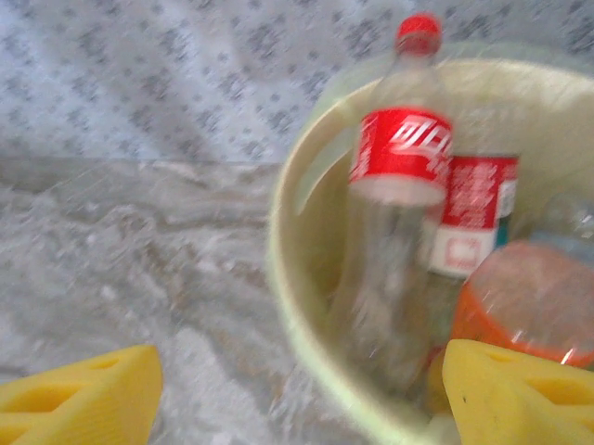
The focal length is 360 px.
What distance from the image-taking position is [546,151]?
11.43 inches

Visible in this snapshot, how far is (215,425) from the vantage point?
1.428 ft

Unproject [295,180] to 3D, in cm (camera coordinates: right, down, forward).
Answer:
(-0.2, -2.9, 24.8)

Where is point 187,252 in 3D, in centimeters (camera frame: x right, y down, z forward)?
(-17.3, 4.6, 56.2)

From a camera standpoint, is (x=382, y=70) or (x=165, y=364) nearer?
(x=382, y=70)

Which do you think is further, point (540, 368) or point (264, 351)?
point (264, 351)

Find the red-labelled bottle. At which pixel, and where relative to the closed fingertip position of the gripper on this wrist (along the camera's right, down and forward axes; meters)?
(399, 153), offset (0.059, -0.077, 0.121)

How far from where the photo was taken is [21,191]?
0.671 m

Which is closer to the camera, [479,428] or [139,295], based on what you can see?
[479,428]

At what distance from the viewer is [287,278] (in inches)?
7.84

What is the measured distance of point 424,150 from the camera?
0.700ft

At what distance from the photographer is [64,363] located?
497 millimetres

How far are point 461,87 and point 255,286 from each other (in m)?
0.363

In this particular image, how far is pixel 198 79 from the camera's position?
1.611 feet

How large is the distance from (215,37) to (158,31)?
71 millimetres

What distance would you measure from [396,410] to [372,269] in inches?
3.12

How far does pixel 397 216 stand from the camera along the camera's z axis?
0.223m

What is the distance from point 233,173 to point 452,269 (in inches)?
17.58
